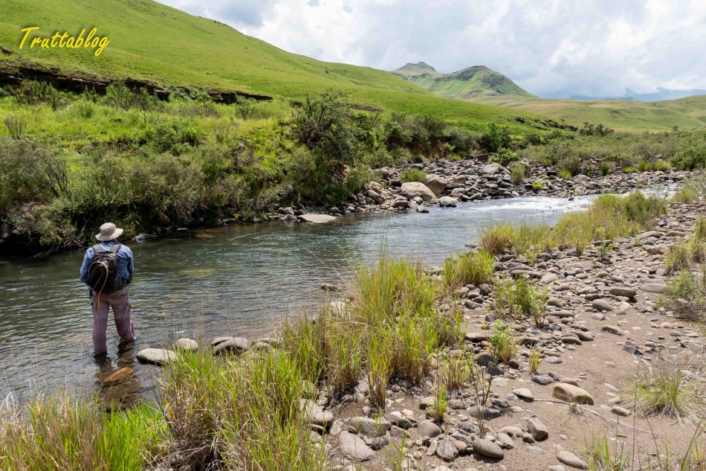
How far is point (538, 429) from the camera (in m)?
3.438
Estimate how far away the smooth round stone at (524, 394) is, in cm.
412.5
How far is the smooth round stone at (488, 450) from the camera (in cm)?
326.0
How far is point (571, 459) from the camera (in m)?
3.054
